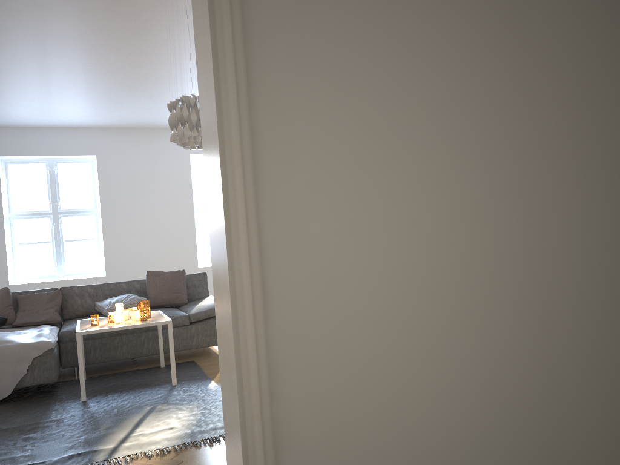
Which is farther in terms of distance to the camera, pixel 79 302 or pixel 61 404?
pixel 79 302

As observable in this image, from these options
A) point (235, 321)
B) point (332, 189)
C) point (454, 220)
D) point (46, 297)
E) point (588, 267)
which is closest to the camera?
point (235, 321)

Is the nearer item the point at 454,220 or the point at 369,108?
the point at 369,108

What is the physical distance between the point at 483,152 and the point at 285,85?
0.50 meters

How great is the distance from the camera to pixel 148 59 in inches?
194

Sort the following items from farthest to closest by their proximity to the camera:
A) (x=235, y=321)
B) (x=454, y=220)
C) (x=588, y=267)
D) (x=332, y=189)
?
(x=588, y=267), (x=454, y=220), (x=332, y=189), (x=235, y=321)

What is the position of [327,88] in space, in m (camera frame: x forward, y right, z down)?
(1.10, 0.04, -0.31)

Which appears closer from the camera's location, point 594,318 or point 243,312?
point 243,312

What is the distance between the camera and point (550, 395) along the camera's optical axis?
1.32m

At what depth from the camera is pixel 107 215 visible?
761 cm

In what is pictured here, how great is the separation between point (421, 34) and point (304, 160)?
0.41 meters

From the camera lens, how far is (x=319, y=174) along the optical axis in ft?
3.59

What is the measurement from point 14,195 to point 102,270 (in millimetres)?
1550

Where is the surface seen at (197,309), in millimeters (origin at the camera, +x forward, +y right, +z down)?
(5098, -1072, 647)

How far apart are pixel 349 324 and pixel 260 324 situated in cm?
20

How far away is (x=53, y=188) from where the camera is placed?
24.7 ft

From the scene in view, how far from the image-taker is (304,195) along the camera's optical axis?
1.08m

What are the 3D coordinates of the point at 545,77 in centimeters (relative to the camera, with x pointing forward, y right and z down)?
(133, 58, -41)

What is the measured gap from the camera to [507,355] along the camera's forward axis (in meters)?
1.27

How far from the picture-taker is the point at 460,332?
122cm

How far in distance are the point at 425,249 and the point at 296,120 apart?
40 centimetres

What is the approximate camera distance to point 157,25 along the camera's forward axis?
4179mm

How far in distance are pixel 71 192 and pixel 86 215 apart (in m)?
0.37
